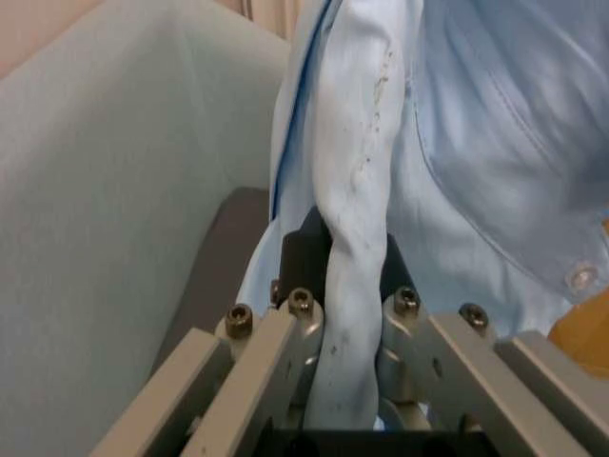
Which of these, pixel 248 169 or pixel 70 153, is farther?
pixel 248 169

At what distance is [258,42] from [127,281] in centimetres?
40.4

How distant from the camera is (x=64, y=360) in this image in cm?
41.5

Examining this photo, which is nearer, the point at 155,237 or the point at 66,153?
the point at 66,153

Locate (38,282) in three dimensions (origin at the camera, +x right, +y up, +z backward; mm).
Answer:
(-321, -48, -374)

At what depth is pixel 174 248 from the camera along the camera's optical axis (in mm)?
630

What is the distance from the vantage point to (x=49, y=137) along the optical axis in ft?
1.284

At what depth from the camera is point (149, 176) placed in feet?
1.788

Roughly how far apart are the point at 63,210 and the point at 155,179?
174mm

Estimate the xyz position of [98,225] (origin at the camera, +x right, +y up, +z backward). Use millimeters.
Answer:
(-297, 5, -449)

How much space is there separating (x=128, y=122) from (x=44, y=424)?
336 mm

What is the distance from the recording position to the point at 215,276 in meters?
0.685

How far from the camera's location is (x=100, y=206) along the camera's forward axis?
0.450 m

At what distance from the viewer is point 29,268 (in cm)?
36.4

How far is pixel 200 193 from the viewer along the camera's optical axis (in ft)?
2.311

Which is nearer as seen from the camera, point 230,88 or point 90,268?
point 90,268

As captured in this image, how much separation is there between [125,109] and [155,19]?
0.156 m

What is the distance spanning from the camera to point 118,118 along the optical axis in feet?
1.563

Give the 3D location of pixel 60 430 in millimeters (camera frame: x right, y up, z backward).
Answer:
(-329, -205, -418)

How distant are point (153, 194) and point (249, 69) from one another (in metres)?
0.259

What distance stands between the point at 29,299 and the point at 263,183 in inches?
18.83
